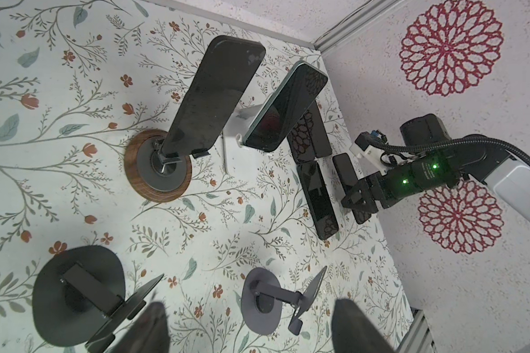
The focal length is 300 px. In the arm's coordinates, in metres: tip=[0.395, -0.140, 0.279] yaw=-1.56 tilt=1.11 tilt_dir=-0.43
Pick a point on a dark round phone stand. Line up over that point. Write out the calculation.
Dark round phone stand: at (81, 307)
Going straight down, the gripper lands at: (53, 316)
Error right in the image ≈ 0.021 m
Error up in the image ≈ 0.008 m
Image right, in the arm's axes = (cos(yaw), sin(yaw)) = (cos(-1.56), sin(-1.56)) = (0.011, -1.000)
Image up, in the arm's axes = (-sin(yaw), cos(yaw)) = (1.000, 0.011)
Move = error right * image right + error up * image up = 0.021 * (0.011, -1.000) + 0.008 * (1.000, 0.011) = (0.008, -0.021) m
Goal = tip + move = (0.395, -0.140) + (0.008, -0.021) = (0.403, -0.161) m
Length of the move = sqrt(0.008^2 + (-0.021)^2) = 0.022 m
Lined up before moving (within 0.02 m)? 0.022 >= 0.02, so no
